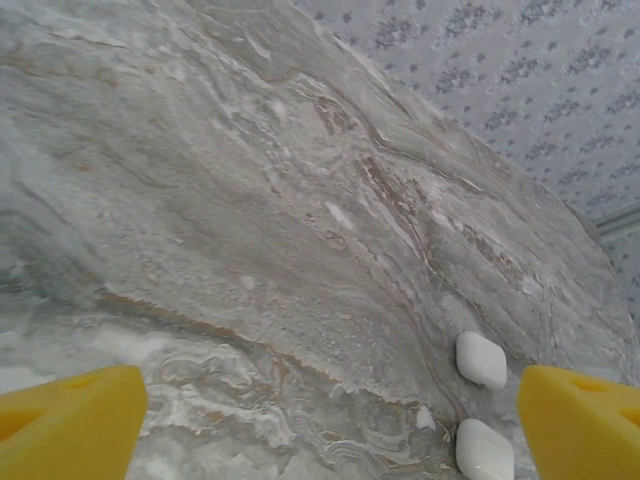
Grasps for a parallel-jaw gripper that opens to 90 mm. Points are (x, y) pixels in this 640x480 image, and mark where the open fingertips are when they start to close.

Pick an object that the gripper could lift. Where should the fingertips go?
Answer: [[472, 327], [476, 401]]

